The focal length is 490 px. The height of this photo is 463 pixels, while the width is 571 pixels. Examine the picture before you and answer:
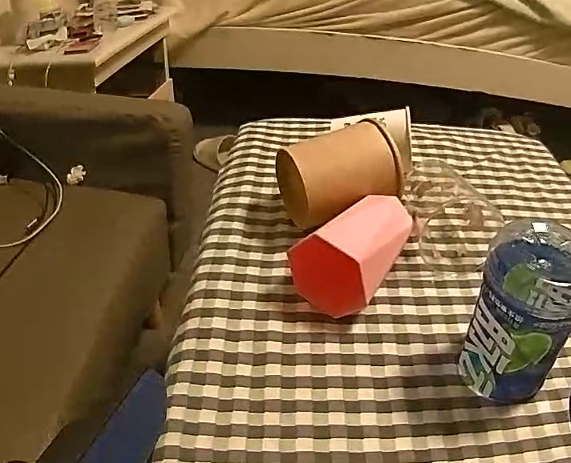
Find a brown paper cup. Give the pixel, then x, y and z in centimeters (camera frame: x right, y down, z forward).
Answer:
[342,170], at (4.6, -5.0, 40.2)

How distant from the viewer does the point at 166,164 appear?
0.840 meters

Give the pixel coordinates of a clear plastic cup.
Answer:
(450,216)

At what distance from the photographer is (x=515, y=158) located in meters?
0.551

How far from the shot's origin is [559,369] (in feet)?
1.019

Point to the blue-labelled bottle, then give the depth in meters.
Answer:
(526, 312), 0.249 meters

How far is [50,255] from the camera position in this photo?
0.723m

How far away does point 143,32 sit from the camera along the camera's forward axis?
3.811 feet

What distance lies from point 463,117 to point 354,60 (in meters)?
0.534

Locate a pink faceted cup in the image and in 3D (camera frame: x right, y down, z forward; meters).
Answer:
(351, 252), at (0.044, 0.014, 0.327)

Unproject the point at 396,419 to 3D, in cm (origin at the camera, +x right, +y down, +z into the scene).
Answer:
(6.7, 12.0, 29.1)

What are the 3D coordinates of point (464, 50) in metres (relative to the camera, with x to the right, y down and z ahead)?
(0.522, -0.550, 1.337)

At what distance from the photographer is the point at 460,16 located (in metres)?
1.293

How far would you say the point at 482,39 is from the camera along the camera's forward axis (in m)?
1.317

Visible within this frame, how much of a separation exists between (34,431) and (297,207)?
0.408 m

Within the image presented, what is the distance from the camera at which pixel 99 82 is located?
1044 mm

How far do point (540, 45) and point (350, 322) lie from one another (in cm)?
133.1

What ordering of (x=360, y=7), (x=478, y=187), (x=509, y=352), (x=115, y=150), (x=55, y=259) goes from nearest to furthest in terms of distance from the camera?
(x=509, y=352)
(x=478, y=187)
(x=55, y=259)
(x=115, y=150)
(x=360, y=7)

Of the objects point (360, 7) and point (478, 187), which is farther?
point (360, 7)

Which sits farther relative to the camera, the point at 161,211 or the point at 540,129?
the point at 540,129

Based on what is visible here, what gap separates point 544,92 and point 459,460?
1421 mm

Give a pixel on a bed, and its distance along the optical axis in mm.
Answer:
[426,4], 1298 mm
